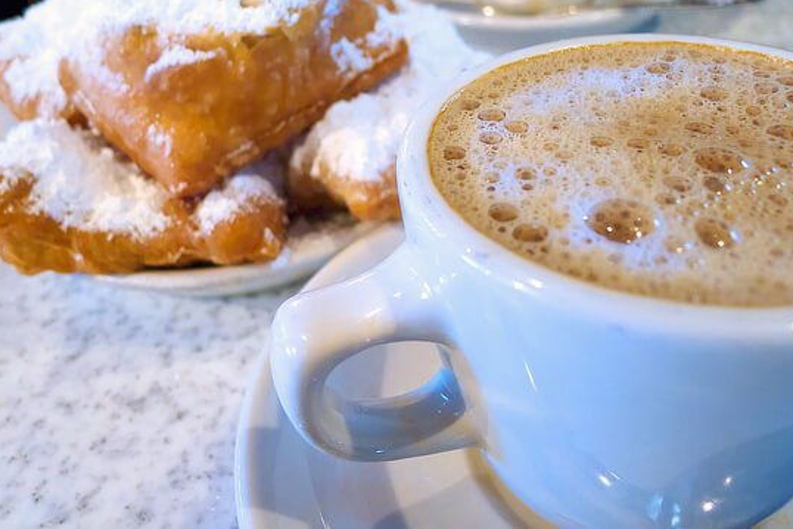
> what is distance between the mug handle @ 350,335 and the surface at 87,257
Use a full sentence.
The real-world distance between the mug handle @ 350,335 and the surface at 87,257 is approximately 12.0 cm.
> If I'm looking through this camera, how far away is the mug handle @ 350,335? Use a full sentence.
The camera's distance to the mug handle @ 350,335 comes out to 19.1 cm.
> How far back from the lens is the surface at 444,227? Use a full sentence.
Relative to the camera, the surface at 444,227 sits at a depth of 18.9 cm.
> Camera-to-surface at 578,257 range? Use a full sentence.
The surface at 578,257 has a depth from the camera of 18.5 cm.
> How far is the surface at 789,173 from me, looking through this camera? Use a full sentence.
In this image, the depth of the surface at 789,173 is roughly 19.5 cm.
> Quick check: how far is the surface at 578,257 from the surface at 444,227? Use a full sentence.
The surface at 444,227 lies at a distance from the surface at 578,257 of about 2.5 cm.
